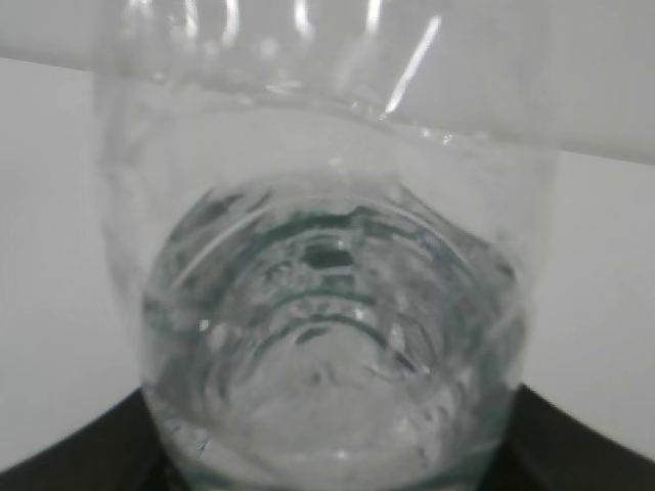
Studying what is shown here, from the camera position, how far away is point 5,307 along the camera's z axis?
0.242 m

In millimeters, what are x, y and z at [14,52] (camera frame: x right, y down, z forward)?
(-311, -172, 499)

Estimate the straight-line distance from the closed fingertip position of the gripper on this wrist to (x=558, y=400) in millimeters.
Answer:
144

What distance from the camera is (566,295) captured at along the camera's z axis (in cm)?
26.9

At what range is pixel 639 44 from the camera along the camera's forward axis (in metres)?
0.354

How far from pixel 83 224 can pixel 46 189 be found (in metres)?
0.050

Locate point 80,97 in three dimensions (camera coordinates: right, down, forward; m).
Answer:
(-0.216, -0.112, 0.437)

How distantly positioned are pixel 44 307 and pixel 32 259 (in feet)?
0.134

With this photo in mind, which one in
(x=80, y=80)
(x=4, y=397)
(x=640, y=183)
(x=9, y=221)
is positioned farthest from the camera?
(x=80, y=80)

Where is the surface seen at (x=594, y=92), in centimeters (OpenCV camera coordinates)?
(20.0, -10.2, 38.3)

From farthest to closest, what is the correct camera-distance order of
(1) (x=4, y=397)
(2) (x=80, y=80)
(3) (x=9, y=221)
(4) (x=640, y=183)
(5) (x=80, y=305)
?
1. (2) (x=80, y=80)
2. (4) (x=640, y=183)
3. (3) (x=9, y=221)
4. (5) (x=80, y=305)
5. (1) (x=4, y=397)

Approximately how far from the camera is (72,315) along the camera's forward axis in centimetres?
24.0

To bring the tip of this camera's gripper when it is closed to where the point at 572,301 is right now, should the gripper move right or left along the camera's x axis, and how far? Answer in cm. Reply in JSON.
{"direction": "right", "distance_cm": 12.8}

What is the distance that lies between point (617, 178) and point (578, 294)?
0.480 feet

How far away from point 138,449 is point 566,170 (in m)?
0.378

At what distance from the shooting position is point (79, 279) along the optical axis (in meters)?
0.260

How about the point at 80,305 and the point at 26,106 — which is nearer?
the point at 80,305

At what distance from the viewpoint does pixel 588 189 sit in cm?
35.7

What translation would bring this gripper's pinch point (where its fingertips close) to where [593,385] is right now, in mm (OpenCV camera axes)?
(117, 44, 101)

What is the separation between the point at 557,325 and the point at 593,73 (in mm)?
220

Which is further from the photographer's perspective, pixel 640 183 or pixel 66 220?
pixel 640 183

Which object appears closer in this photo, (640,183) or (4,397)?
(4,397)

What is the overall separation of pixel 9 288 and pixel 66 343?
53 mm

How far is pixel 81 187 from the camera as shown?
32.8 centimetres

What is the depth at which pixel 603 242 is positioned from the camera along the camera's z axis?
30.7cm

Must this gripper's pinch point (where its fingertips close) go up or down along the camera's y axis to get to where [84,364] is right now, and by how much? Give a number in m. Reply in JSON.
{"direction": "down", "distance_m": 0.034}

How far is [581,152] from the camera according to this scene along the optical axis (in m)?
0.416
